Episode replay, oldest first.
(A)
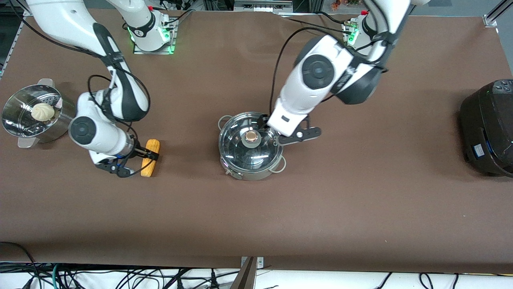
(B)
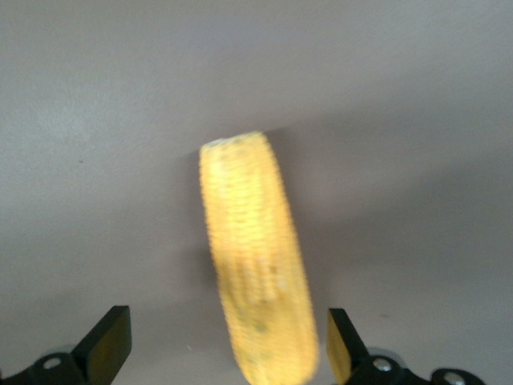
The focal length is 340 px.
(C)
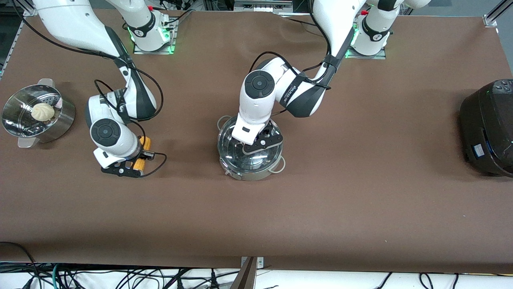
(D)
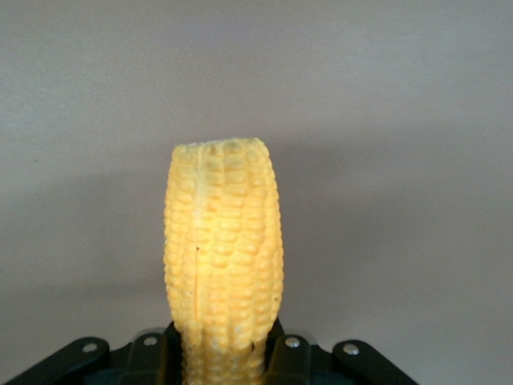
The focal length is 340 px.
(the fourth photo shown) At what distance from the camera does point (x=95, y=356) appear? 4.2 inches
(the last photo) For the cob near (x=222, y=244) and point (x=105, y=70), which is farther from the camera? point (x=105, y=70)
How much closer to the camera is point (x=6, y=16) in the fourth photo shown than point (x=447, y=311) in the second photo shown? 1.9 inches
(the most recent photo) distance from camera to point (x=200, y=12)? 8.2 inches
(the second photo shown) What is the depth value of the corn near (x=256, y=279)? 6.9 inches
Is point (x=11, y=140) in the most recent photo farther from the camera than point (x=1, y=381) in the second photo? yes
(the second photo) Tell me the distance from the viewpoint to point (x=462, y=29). 7.8 inches
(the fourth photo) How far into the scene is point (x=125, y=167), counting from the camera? 8.5 inches
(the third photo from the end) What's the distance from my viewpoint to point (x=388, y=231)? 8.7 inches
